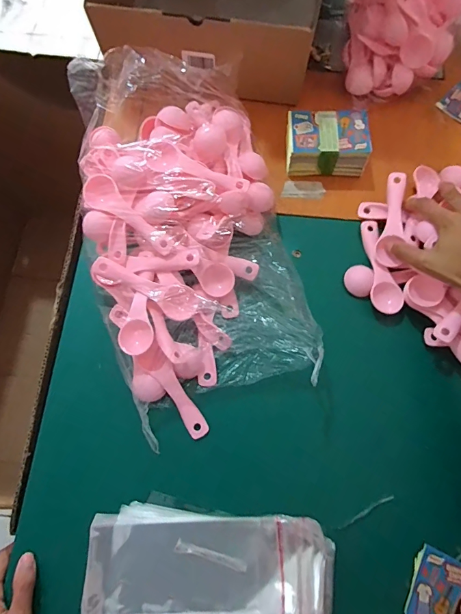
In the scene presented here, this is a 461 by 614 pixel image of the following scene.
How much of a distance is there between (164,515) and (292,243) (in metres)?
0.318

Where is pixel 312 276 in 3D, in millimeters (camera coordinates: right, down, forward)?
(95, -35, 436)

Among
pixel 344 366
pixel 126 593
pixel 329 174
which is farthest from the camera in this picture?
pixel 329 174

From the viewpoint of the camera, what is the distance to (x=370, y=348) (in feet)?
1.350

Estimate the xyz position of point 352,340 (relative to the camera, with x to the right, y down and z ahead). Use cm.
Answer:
(13.2, 3.7, 41.0)

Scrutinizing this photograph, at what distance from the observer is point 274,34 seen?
40.8 cm

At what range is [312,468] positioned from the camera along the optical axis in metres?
0.370

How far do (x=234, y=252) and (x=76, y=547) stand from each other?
1.085 feet

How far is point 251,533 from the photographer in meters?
0.345

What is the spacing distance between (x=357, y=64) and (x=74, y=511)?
0.603m

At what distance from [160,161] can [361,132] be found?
0.238m

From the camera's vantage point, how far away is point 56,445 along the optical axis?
0.390m

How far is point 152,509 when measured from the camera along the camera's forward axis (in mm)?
358

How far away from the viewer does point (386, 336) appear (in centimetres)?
41.2

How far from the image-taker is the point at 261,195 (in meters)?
0.415

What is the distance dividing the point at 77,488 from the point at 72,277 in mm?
226

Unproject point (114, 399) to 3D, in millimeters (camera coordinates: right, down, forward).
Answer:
(-124, 99, 405)

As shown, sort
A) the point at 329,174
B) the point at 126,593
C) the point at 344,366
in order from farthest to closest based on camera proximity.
the point at 329,174 → the point at 344,366 → the point at 126,593

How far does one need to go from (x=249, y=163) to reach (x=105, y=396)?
30.3 cm

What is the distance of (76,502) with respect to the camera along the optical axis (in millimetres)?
371

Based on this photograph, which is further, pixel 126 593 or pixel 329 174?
pixel 329 174

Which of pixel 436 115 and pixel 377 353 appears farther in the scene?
pixel 436 115

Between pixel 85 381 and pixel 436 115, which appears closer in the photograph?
pixel 85 381
